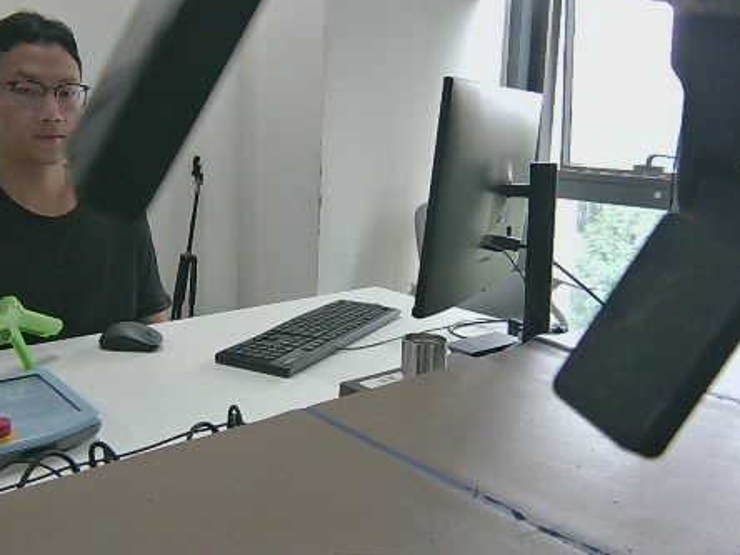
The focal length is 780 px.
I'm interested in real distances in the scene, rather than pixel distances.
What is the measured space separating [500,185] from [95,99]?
1084 mm

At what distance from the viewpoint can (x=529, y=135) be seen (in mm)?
1342

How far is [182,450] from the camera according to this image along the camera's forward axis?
0.682 meters

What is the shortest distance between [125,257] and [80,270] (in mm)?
100

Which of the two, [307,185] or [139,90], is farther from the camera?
[307,185]

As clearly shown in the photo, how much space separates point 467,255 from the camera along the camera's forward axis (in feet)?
3.744

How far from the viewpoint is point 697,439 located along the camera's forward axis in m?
0.779

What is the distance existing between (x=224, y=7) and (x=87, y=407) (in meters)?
0.863

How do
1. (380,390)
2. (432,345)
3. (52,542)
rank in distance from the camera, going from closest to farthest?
(52,542) → (380,390) → (432,345)

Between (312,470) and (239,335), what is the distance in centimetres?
76.3

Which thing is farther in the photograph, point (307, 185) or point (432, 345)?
point (307, 185)

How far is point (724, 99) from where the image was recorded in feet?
0.667

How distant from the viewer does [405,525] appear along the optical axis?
58.0cm

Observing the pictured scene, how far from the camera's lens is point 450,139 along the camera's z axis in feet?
3.277

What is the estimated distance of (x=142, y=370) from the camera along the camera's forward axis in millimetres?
1182

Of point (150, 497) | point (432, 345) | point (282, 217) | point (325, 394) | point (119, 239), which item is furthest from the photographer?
point (282, 217)

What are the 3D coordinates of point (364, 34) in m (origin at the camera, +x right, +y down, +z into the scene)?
(-0.019, -0.774, 2.452)

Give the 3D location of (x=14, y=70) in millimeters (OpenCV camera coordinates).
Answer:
(-613, -357, 1286)

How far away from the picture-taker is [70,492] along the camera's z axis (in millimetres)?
595

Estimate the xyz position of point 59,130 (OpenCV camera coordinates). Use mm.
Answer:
(-546, -258, 1321)

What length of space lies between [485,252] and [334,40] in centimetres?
136.5

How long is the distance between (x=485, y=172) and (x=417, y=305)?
0.829 feet
